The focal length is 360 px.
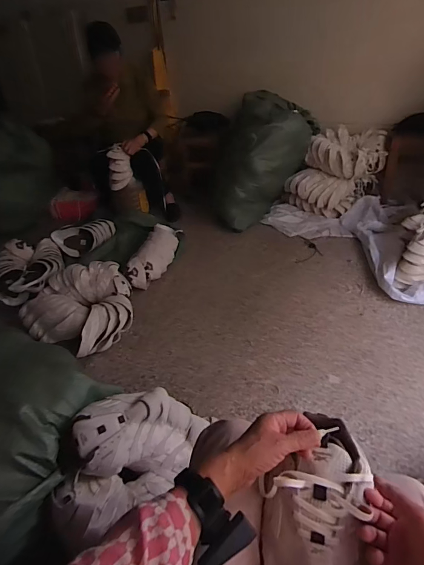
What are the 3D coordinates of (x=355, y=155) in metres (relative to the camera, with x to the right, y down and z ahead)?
(0.658, -0.598, 1.705)

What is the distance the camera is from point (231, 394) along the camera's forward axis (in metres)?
1.137

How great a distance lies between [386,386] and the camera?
3.747 ft

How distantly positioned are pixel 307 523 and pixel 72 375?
0.595 meters

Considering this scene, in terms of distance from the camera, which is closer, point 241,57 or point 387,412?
point 387,412

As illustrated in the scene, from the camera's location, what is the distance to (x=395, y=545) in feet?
1.482

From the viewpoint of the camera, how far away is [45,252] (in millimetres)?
1454

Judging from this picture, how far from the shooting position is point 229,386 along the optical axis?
115.3 centimetres

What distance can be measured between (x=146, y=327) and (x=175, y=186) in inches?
43.08

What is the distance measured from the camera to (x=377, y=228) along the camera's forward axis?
1690mm

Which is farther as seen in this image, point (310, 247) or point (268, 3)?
point (268, 3)

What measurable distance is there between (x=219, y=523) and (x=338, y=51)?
2500 millimetres

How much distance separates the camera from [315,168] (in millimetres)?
1826

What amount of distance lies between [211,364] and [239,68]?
2024 millimetres

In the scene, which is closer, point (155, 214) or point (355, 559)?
point (355, 559)

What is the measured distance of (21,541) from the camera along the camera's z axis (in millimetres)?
697

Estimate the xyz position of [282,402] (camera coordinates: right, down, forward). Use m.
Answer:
(0.201, 0.346, 1.114)

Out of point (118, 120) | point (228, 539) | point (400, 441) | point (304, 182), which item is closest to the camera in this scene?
point (228, 539)

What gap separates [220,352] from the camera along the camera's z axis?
49.22 inches

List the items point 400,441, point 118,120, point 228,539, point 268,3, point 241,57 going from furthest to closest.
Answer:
point 241,57
point 268,3
point 118,120
point 400,441
point 228,539

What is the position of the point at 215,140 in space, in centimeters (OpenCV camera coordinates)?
(1.6, -82.3, 204.2)

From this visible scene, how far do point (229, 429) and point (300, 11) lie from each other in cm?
239.5

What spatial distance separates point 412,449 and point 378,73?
203.7 cm
